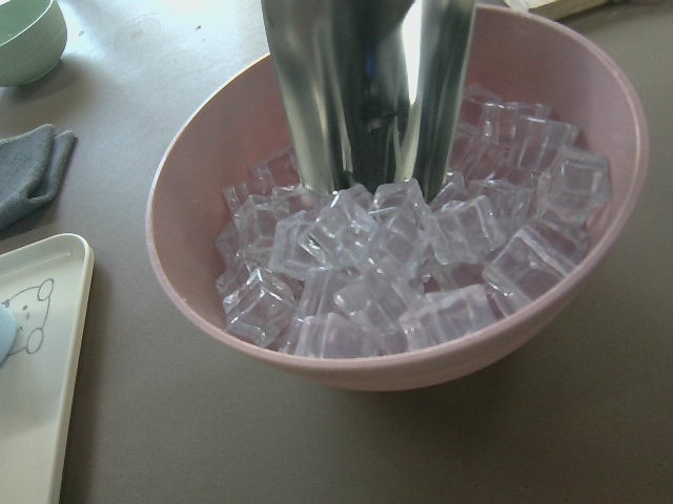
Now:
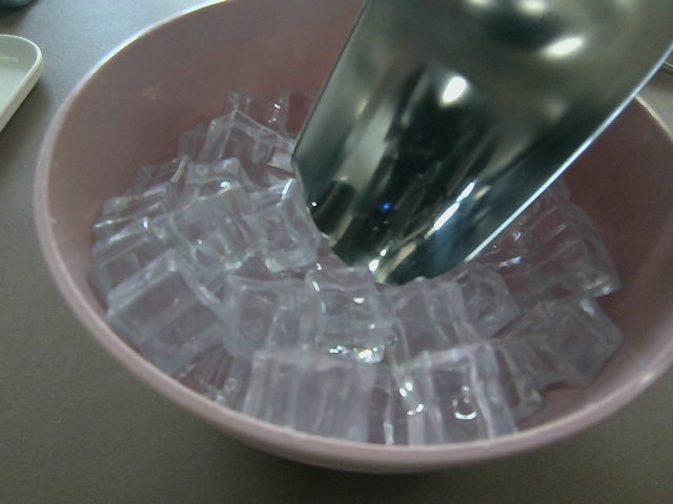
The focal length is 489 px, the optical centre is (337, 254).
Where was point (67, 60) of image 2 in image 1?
[108, 234]
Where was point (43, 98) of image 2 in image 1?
[103, 279]
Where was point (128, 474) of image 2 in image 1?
out of view
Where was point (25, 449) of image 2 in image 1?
out of view
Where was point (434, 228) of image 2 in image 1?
moved
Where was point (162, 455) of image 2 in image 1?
out of view
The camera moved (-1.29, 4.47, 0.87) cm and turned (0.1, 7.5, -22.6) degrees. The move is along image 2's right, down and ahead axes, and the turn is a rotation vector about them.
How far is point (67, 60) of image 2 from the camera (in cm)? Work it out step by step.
In image 1: (108, 234)
Lens distortion: small
Corrected for the turn = (108, 234) rotated by (-0.1, -7.5, 22.6) degrees = (54, 128)
Parallax in y = 128 - 60 = 68 px
Pixels from centre = 128 - 254 = -126 px
Depth = (focal length * move down - pixels from centre * move ahead) / parallax = (489 * 4.47 - (-126) * 0.87) / 68 = (2185.83 - (-109.62)) / 68 = 2295.45 / 68 = 33.8 cm
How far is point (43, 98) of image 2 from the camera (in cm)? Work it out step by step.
In image 1: (103, 279)
Lens distortion: small
Corrected for the turn = (103, 279) rotated by (-0.1, -7.5, 22.6) degrees = (29, 170)
Parallax in y = 170 - 98 = 72 px
Pixels from centre = 170 - 254 = -84 px
Depth = (focal length * move down - pixels from centre * move ahead) / parallax = (489 * 4.47 - (-84) * 0.87) / 72 = (2185.83 - (-73.08)) / 72 = 2258.91 / 72 = 31.4 cm
